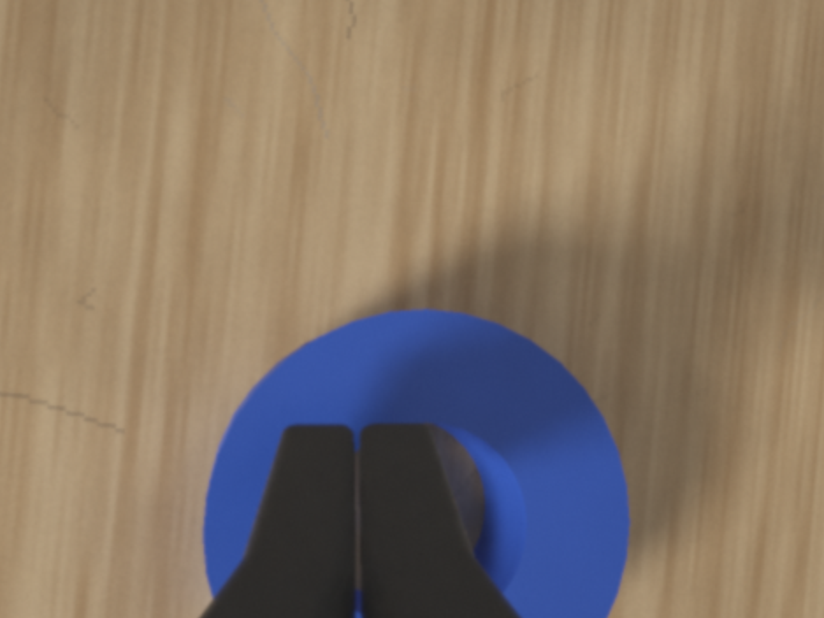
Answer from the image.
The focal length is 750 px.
| the roll of tape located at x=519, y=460 L/R of the fingertips | Right. |
| move to point x=343, y=25 in tool frame | 0.2 cm to the left; 5.5 cm up; 5.7 cm forward. |
